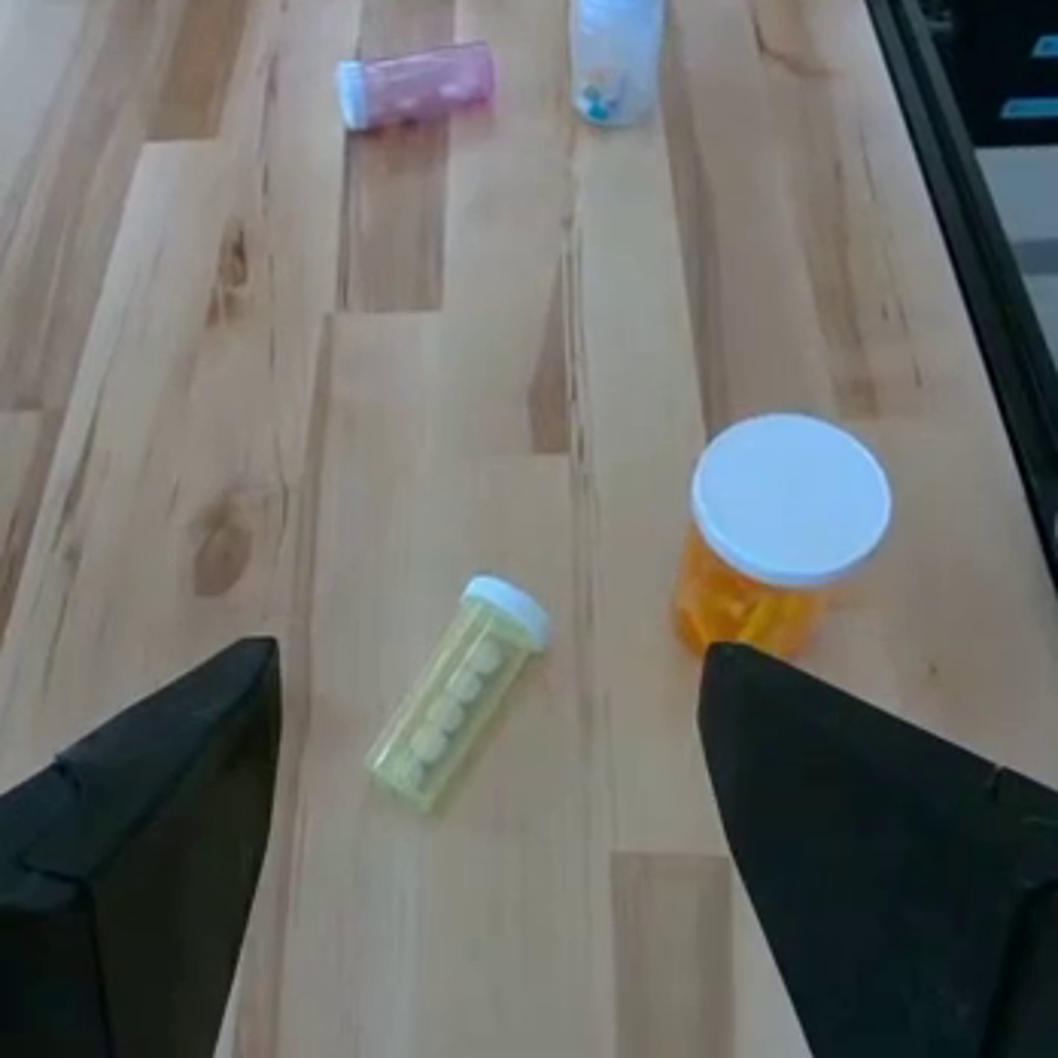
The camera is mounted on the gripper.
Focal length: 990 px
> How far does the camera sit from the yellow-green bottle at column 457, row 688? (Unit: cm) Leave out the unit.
28.4
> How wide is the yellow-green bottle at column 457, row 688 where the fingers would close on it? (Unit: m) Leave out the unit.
0.023
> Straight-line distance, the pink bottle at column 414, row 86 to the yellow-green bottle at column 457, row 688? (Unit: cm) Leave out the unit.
25.6
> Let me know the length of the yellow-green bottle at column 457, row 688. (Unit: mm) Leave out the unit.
66
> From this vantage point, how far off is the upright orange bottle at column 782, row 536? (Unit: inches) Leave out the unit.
9.0
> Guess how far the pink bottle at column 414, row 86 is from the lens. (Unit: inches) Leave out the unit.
15.9
